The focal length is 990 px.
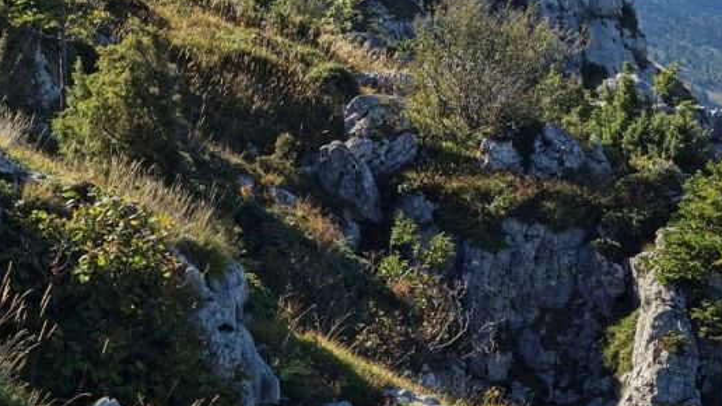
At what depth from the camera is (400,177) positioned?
2319 centimetres

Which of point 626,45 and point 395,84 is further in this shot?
point 626,45

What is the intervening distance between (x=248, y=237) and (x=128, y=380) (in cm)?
795

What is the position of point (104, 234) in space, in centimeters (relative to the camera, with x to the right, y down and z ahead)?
(-257, 29, 1039)

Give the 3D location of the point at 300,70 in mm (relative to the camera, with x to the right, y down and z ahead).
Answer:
(-1551, -3434, 25667)

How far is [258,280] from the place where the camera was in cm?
1490

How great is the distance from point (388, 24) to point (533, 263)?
2631 centimetres

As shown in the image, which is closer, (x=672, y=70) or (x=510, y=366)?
(x=510, y=366)

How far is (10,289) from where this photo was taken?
33.6 feet

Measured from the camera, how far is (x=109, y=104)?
1627 centimetres

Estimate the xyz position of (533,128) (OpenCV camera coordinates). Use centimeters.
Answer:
(431, -186, 2434)

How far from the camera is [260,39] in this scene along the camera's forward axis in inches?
1061

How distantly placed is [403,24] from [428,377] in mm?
33906

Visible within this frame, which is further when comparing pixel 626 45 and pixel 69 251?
pixel 626 45

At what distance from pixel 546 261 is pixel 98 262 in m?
13.2

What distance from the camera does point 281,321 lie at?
14.1 m

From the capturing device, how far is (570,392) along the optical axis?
66.6ft

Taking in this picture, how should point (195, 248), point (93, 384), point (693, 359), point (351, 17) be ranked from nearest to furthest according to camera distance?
1. point (93, 384)
2. point (195, 248)
3. point (693, 359)
4. point (351, 17)

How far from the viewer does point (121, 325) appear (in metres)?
10.0

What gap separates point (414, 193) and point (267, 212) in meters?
4.71

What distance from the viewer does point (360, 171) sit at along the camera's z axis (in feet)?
74.4

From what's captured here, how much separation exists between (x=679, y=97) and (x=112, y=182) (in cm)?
2193

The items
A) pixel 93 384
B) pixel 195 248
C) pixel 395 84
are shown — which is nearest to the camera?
pixel 93 384
